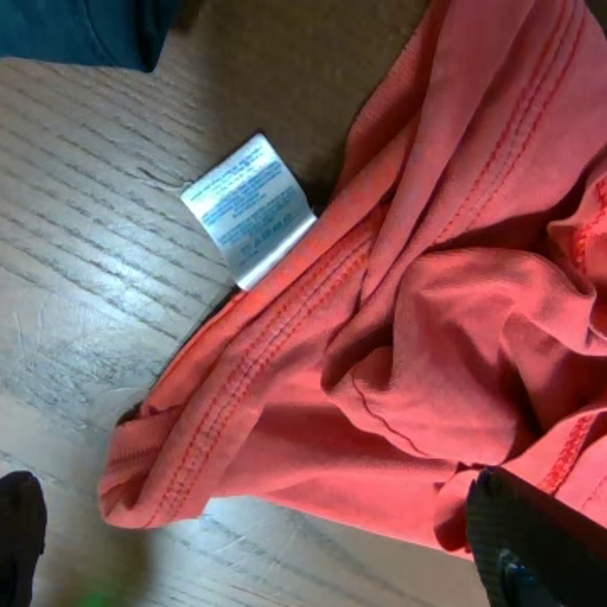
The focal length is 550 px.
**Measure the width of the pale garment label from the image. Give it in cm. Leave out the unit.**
3.1

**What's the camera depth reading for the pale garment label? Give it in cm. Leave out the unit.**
17.2

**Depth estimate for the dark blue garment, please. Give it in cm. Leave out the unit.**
12.3

